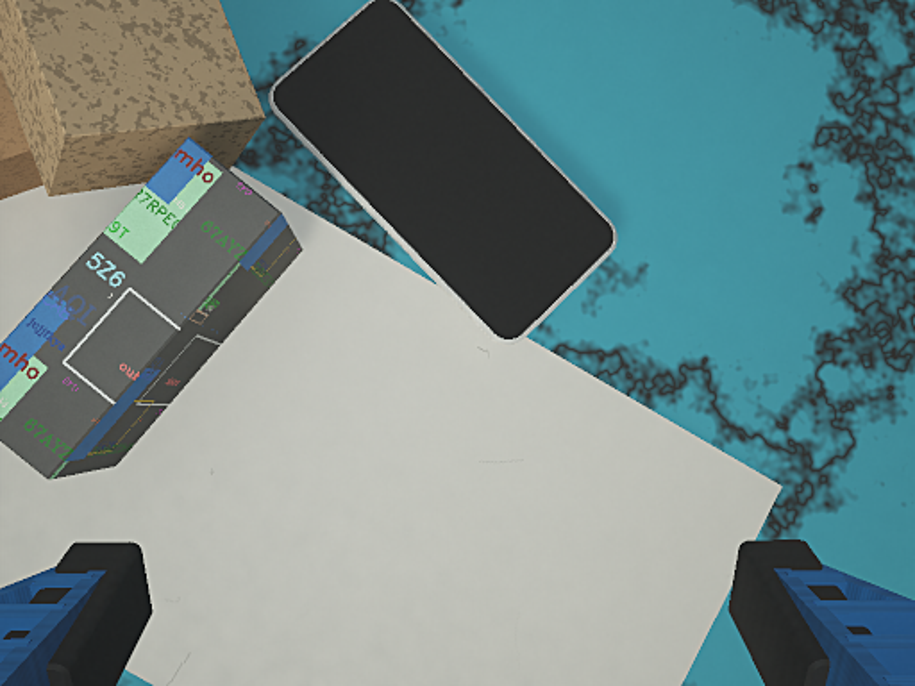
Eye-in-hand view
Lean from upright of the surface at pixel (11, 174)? 0°.
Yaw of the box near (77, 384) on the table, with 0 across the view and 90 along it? 51°.
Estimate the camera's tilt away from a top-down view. 7°.
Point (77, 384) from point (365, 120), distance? 15.8 cm.
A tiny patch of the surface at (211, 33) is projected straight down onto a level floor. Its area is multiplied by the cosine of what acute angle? 31°.
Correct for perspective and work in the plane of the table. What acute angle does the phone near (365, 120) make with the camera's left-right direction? 46°.
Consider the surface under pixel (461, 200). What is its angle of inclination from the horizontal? 0°.
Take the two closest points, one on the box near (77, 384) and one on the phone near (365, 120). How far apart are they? 3.1 cm.
